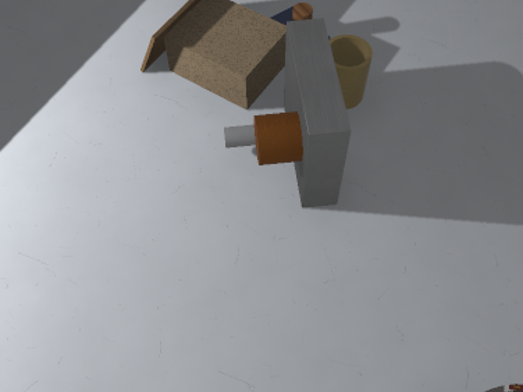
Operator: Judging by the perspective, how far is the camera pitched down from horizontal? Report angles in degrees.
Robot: Approx. 59 deg.
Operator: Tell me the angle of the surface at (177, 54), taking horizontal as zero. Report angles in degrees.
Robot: Approx. 90 deg.
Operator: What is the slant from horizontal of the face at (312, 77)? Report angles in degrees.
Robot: Approx. 0 deg.
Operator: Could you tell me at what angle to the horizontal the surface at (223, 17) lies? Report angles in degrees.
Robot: Approx. 0 deg.
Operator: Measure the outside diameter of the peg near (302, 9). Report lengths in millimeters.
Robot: Approx. 21mm.
